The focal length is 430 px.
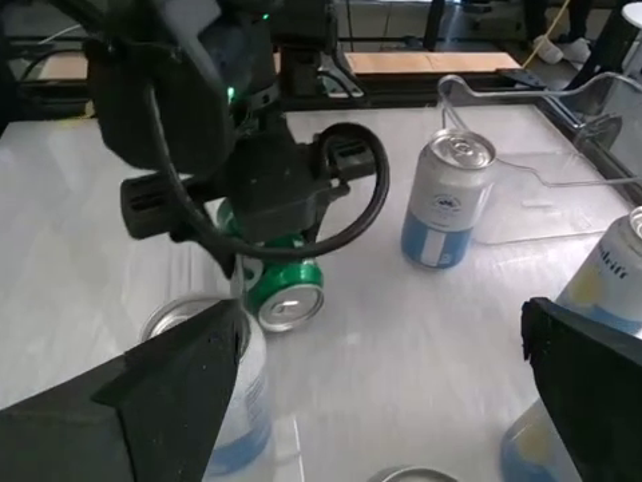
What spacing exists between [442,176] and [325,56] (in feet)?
1.172

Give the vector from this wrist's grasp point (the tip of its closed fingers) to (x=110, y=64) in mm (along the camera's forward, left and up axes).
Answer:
(76, 104, 92)

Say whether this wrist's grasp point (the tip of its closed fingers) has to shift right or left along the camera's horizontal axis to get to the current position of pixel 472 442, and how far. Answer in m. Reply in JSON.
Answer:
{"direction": "right", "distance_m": 0.094}

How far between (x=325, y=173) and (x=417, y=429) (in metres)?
0.197

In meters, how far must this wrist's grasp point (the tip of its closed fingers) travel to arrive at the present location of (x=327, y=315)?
0.273

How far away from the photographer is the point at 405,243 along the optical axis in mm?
414

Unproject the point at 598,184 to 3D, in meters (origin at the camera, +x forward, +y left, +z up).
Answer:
(0.512, -0.341, 0.070)

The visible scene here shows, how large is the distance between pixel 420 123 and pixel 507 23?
286.5 centimetres

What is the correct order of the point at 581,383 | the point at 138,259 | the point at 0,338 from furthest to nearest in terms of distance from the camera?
1. the point at 138,259
2. the point at 0,338
3. the point at 581,383

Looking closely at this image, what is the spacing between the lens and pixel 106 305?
0.374m

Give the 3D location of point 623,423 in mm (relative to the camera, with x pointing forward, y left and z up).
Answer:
(69, -51, -31)

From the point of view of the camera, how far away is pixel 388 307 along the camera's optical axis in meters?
0.386

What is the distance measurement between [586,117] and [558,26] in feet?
8.548

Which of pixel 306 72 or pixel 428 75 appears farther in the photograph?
pixel 428 75

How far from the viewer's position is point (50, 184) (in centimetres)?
47.5

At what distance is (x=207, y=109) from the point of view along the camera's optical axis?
0.186 metres

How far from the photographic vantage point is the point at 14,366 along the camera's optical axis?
0.335 m

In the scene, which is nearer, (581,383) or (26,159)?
(581,383)

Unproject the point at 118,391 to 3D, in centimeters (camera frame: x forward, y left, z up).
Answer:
(6.3, 2.9, -2.1)

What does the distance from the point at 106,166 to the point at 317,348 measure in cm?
32.6

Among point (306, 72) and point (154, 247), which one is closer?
point (154, 247)

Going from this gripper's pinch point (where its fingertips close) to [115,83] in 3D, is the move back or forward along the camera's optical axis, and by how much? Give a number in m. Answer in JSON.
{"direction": "forward", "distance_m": 0.079}

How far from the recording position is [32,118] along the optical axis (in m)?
0.553

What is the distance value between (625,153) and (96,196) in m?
0.630

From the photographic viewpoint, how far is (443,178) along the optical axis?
0.338m

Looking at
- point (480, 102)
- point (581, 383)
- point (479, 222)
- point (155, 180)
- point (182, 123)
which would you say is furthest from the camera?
point (480, 102)

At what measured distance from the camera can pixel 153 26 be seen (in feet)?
0.567
